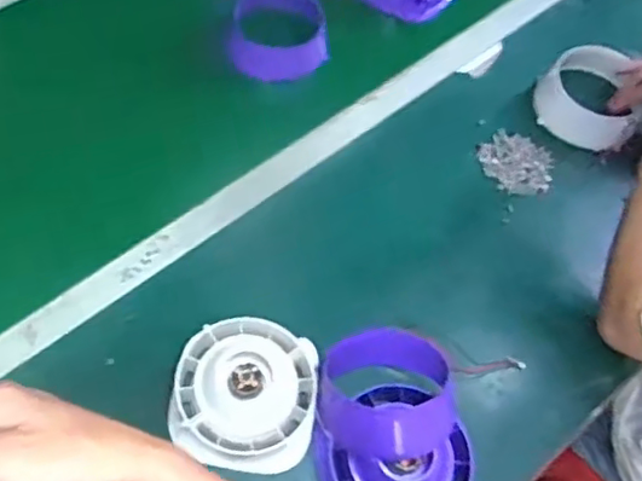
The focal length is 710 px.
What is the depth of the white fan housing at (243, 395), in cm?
68.3
